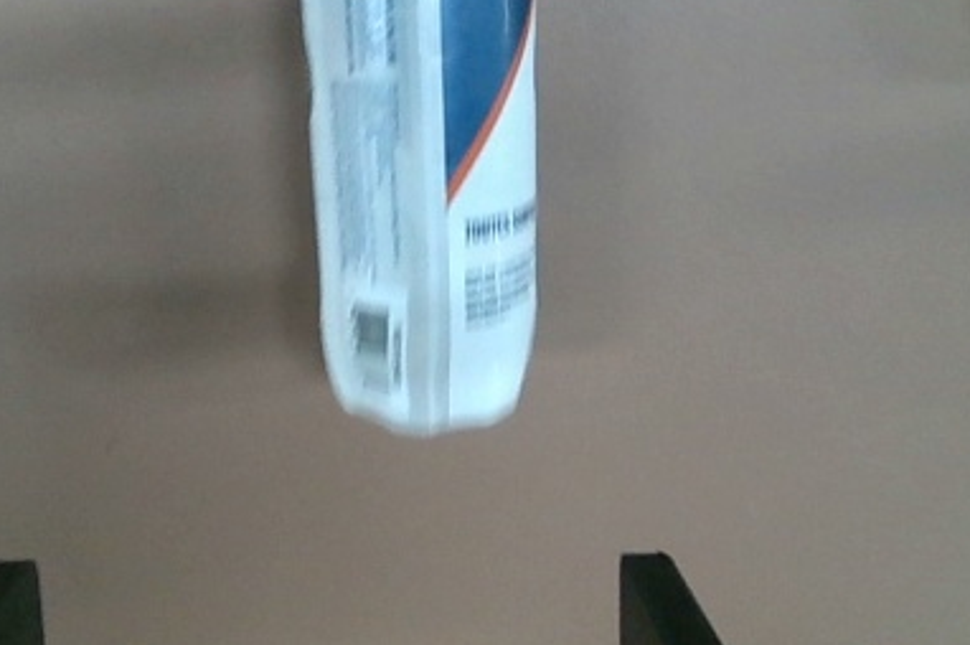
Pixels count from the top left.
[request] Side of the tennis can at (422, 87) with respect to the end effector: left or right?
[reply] Right
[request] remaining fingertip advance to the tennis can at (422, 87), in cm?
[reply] Around 13.3 centimeters
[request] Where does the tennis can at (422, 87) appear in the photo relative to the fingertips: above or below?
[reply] Above
